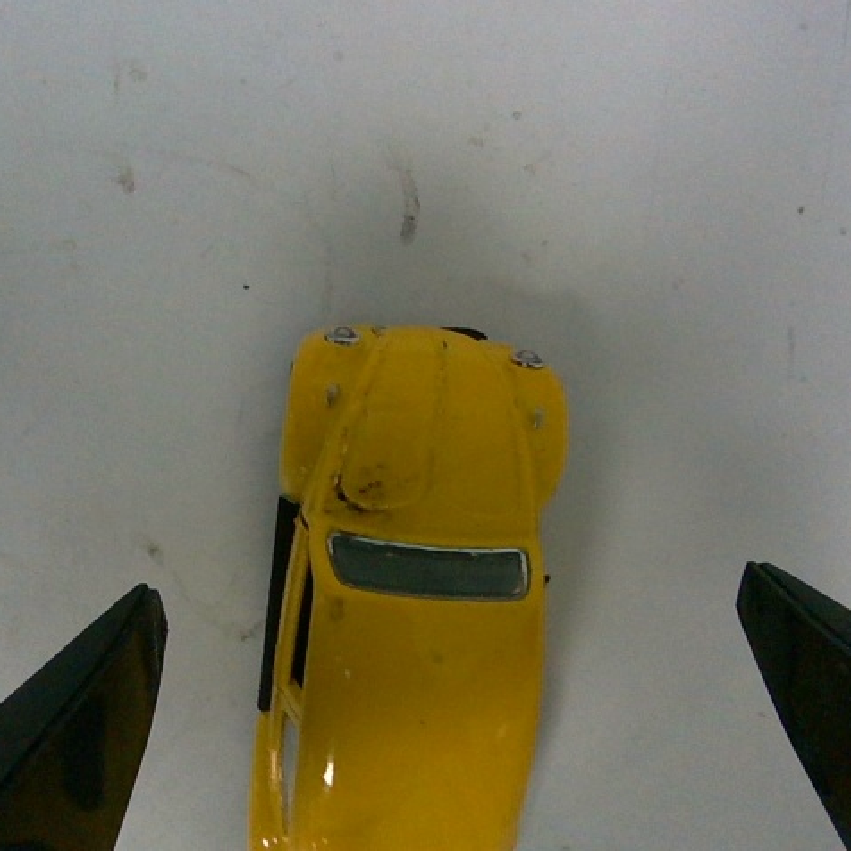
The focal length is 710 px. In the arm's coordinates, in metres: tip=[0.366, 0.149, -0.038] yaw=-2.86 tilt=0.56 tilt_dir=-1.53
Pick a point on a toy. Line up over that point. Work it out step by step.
Toy: pixel (408, 692)
Spot straight below the gripper: (419, 590)
Error right in the picture ≈ -0.002 m
Error up in the picture ≈ -0.012 m
Picture right, in the arm's axes = (cos(yaw), sin(yaw)) = (cos(-2.86), sin(-2.86)) = (-0.961, -0.278)
Picture up, in the arm's axes = (-sin(yaw), cos(yaw)) = (0.278, -0.961)
Move = error right × picture right + error up × picture up = -0.002 × (-0.961, -0.278) + (-0.012) × (0.278, -0.961) = (-0.001, 0.012) m
New position = tip + move = (0.366, 0.149) + (-0.001, 0.012) = (0.365, 0.161) m
Distance to move = √((-0.001)² + 0.012²) = 0.012 m
Lined up before moving (within 0.02 m)? 0.012 < 0.02, so yes
